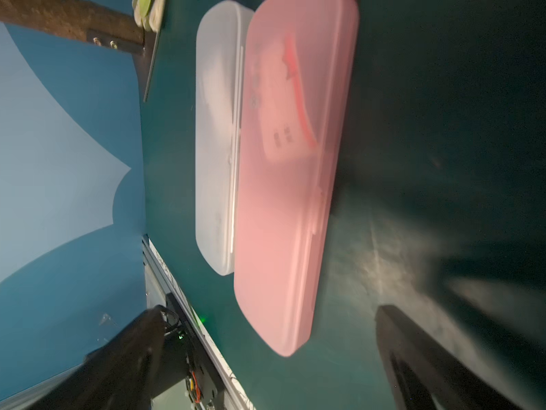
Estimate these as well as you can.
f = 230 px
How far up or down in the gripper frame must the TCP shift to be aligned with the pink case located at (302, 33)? Move the gripper 4.1 inches up.
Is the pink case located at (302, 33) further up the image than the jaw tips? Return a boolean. True.
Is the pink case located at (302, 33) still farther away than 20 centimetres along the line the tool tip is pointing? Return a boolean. False
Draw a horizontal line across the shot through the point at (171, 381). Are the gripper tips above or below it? The gripper tips appear above the point at (171, 381) in the shot.
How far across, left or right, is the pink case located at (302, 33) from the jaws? 0.6 inches to the right, approximately.
